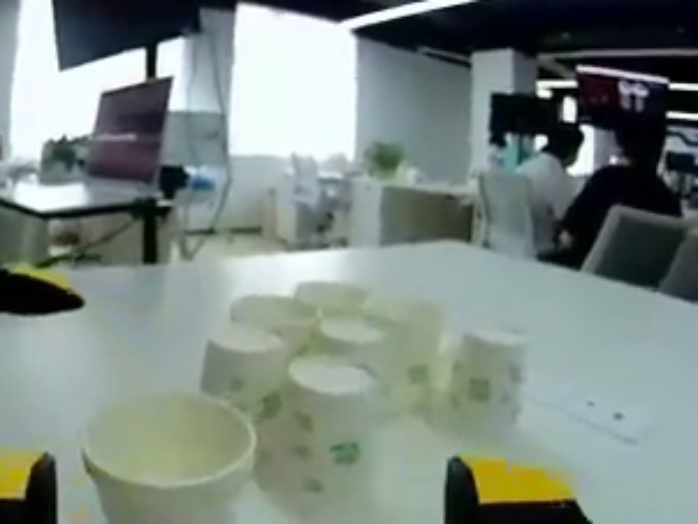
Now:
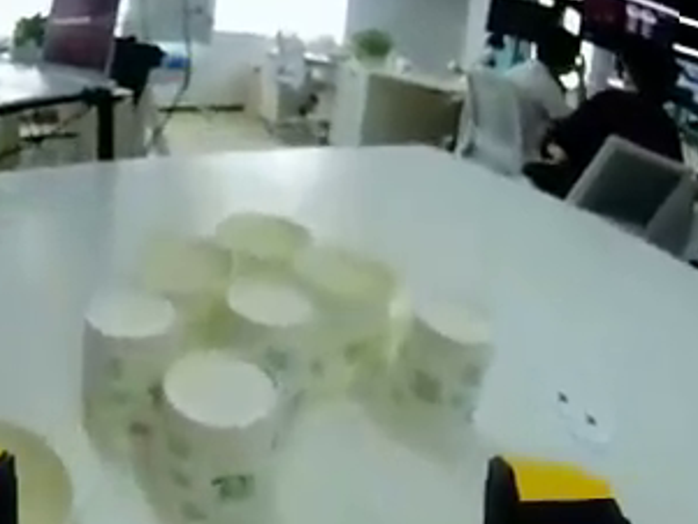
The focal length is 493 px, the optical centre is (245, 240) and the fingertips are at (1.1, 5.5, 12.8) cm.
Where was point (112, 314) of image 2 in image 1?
[227, 341]
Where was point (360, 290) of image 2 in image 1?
[418, 321]
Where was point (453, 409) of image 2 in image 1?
[502, 405]
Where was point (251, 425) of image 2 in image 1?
[360, 394]
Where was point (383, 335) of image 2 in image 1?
[434, 368]
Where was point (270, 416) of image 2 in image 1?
[369, 395]
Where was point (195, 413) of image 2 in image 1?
[319, 387]
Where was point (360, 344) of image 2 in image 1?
[420, 367]
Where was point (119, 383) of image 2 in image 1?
[239, 394]
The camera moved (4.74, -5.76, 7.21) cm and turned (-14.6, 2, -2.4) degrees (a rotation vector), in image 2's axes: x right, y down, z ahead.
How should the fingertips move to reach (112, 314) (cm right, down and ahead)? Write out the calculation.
Match in image 1: (227, 341)
Lens distortion: small
Without the rotation = (227, 341) rotated by (14.6, -2, 2.4) degrees = (209, 213)
Parallax in y = 213 - 314 = -101 px
Pixels from centre = 213 - 240 = -27 px
Depth = (focal length * move down - pixels from centre * move ahead) / parallax = (493 * (-5.76) - (-27) * 7.21) / (-101) = (-2839.68 - (-194.67)) / (-101) = -2645.01 / (-101) = 26.2 cm
Right of the camera ~ -7.3 cm
Down from the camera ~ 4.0 cm
From the fingertips = (right, down, depth) - fingertips = (-7.3, 4.0, 26.2) - (1.1, 5.5, 12.8) = (-8.4, -1.5, 13.4) cm
Between the fingers? no
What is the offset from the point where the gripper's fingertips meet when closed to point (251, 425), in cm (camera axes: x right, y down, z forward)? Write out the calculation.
Match in image 1: (360, 394)
Lens distortion: small
Without the rotation = (360, 394) rotated by (14.6, -2, 2.4) degrees = (334, 267)
Parallax in y = 267 - 425 = -158 px
Pixels from centre = 267 - 240 = 27 px
Depth = (focal length * move down - pixels from centre * move ahead) / parallax = (493 * (-5.76) - 27 * 7.21) / (-158) = (-2839.68 - 194.67) / (-158) = -3034.35 / (-158) = 19.2 cm
Right of the camera ~ 0.2 cm
Down from the camera ~ 7.6 cm
From the fingertips = (right, down, depth) - fingertips = (0.2, 7.6, 19.2) - (1.1, 5.5, 12.8) = (-0.9, 2.1, 6.4) cm
Between the fingers? no
